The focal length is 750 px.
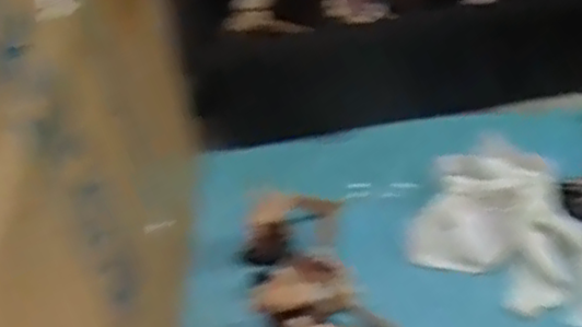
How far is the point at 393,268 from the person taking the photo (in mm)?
444

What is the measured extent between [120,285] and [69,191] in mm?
62

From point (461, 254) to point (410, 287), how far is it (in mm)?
36

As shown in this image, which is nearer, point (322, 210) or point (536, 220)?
point (536, 220)

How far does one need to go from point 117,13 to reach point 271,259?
0.186m

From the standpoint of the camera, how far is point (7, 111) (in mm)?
226

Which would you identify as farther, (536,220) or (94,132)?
(536,220)

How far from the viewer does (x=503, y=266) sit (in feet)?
1.411

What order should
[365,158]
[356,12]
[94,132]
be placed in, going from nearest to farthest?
1. [94,132]
2. [365,158]
3. [356,12]

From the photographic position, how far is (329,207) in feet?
1.558

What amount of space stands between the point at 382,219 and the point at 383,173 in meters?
0.046

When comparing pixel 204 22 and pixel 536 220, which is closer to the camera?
pixel 536 220

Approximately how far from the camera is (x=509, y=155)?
467 mm

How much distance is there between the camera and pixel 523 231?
429 millimetres

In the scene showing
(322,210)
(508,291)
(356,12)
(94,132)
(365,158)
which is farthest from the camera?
(356,12)

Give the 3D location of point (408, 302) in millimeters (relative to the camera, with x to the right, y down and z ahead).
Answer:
(68, 80, 430)

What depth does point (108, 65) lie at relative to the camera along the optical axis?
0.327 metres

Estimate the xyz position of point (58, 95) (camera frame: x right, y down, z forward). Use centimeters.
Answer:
(-8.2, -2.4, 26.4)

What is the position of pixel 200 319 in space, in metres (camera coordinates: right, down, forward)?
(-0.054, 0.094, 0.448)

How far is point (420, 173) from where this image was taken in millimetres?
487

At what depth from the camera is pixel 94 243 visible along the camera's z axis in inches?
11.22

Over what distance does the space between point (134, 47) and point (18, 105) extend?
0.467 feet

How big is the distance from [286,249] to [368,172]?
8.9 centimetres
